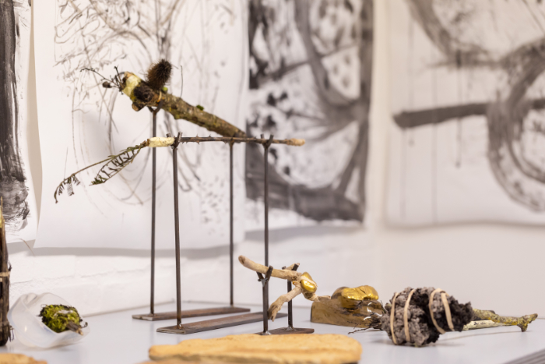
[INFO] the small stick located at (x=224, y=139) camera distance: 111.9 cm
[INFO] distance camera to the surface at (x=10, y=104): 111.0 cm
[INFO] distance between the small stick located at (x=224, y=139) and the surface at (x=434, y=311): 35.5 cm
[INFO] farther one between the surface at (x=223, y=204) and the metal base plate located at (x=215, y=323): The surface at (x=223, y=204)
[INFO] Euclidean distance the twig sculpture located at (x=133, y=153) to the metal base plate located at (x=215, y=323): 24.4 cm
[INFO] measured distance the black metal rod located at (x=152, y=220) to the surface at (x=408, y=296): 41.4 cm
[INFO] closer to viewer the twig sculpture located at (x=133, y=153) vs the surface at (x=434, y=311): The surface at (x=434, y=311)
